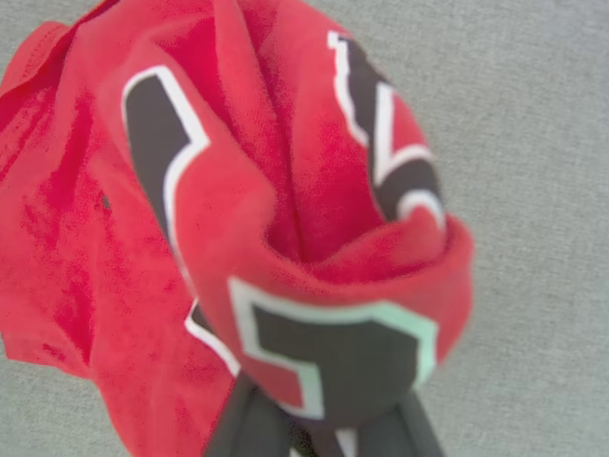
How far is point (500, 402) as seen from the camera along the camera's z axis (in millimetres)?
230

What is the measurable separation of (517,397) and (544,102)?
0.160m

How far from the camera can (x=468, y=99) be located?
8.83 inches

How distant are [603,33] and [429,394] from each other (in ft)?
0.713

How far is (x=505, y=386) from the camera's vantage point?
230 millimetres

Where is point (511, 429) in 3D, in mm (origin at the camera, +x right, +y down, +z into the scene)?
(116, 112, 232)

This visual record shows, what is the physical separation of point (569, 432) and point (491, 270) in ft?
0.361

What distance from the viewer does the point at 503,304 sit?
22.7cm

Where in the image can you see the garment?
(102, 205)

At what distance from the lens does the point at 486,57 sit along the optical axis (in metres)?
0.226

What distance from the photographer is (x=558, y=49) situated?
0.756ft

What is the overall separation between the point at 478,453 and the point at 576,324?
90mm

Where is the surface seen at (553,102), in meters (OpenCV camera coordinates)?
(0.132, -0.067, 0.230)

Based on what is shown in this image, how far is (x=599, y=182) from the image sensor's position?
0.233m

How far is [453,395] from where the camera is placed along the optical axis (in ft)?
0.740
